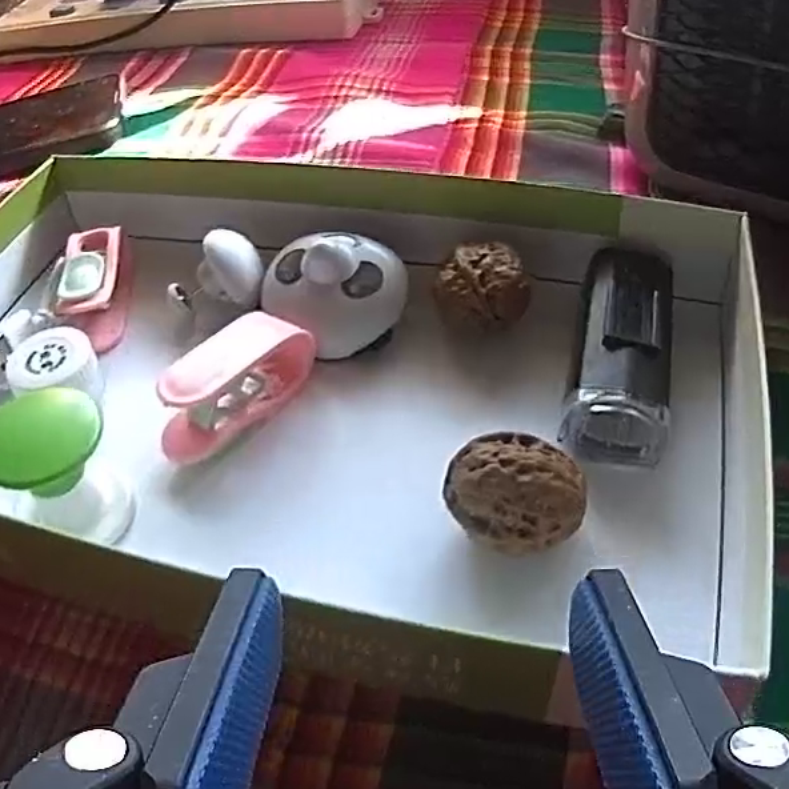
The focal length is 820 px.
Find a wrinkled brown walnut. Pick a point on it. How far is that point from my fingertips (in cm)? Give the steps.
Where the fingertips would meet: pixel (424, 610), depth ≈ 12.9 cm
Wrinkled brown walnut: pixel (513, 492), depth ≈ 17.1 cm
Forward = object depth - fingertip depth = 17.1 - 12.9 = 4.2 cm
Right of the fingertips ≈ 1.9 cm
Down from the fingertips ≈ -1.4 cm
Total distance = √(forward² + right² + down²) = √(4.2² + 1.9² + (-1.4)²) = 4.8 cm
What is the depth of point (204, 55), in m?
0.423
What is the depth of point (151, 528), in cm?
19.8
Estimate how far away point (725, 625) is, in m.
0.166
